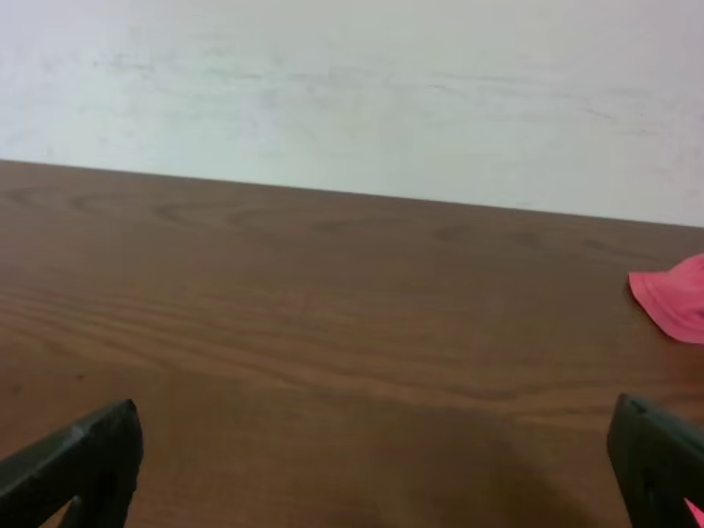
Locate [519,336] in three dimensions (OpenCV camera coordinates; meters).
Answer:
(0.135, 0.058, 0.377)

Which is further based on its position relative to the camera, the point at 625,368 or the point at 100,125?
the point at 100,125

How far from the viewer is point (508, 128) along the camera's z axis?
0.539m

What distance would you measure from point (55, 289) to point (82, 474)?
40.0 centimetres

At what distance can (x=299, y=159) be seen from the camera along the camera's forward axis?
1.962 feet

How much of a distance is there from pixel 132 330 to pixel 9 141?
480 millimetres

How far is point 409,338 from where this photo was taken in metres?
0.373

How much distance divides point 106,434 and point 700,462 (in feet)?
0.317

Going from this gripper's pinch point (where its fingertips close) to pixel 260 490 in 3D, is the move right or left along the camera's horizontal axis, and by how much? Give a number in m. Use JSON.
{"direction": "left", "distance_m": 0.054}

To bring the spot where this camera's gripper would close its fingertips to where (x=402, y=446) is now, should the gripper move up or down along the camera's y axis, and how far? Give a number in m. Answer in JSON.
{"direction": "down", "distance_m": 0.076}

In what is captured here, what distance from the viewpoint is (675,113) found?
19.68 inches

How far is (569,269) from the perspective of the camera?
46.5 cm

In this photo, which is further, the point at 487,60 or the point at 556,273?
the point at 487,60

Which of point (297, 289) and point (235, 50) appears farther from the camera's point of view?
point (235, 50)

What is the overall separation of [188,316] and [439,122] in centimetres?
34.9

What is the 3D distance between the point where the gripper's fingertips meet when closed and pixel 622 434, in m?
0.049

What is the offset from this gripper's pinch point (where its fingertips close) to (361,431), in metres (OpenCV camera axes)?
(0.003, 0.070, 0.202)

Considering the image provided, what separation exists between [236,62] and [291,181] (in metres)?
0.152

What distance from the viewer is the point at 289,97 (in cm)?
56.2

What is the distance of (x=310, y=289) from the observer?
0.426m

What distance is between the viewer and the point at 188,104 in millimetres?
591

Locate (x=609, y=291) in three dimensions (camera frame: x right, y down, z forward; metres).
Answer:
(0.241, 0.025, 0.433)

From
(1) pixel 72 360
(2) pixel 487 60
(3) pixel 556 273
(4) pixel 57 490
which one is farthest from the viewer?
(2) pixel 487 60

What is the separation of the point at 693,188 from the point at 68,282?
663 mm

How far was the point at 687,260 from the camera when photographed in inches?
18.21

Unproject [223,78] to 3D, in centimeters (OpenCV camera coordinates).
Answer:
(-15.1, -21.9, 56.6)

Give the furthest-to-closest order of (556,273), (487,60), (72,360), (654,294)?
1. (487,60)
2. (556,273)
3. (654,294)
4. (72,360)
